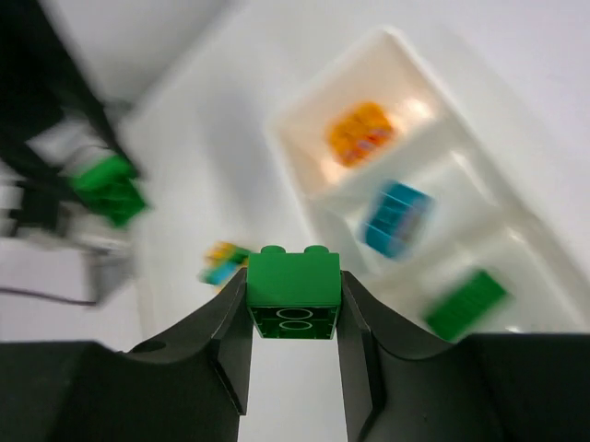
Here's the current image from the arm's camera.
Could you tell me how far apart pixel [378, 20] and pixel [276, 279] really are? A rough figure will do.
About 41 centimeters.

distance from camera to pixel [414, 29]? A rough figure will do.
About 40 centimeters.

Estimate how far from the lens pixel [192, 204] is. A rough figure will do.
About 53 centimeters.

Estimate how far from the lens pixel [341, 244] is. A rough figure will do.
About 33 centimeters.

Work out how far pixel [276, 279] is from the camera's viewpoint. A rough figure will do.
About 13 centimeters.

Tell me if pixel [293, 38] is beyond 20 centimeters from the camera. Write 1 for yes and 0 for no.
1

